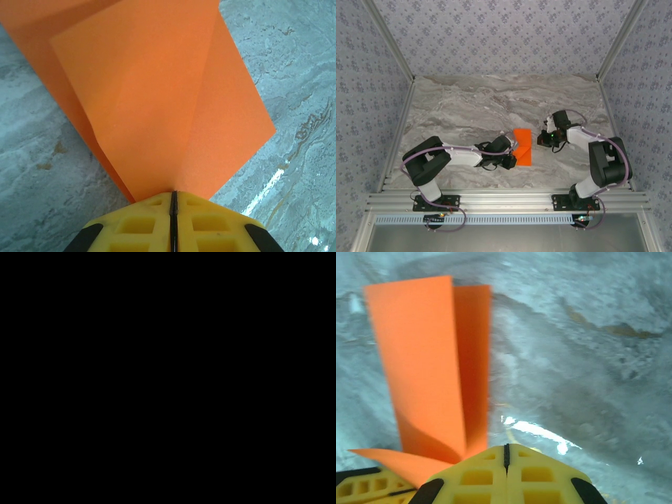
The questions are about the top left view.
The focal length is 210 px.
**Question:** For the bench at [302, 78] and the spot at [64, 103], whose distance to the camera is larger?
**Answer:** the bench at [302, 78]

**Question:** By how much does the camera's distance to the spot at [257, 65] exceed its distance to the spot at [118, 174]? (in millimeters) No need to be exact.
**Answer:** approx. 40 mm

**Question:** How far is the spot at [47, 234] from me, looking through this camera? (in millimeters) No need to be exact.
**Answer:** approx. 73 mm

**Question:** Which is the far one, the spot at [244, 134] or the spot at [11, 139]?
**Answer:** the spot at [244, 134]

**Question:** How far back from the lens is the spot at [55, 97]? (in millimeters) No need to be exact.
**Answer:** approx. 74 mm

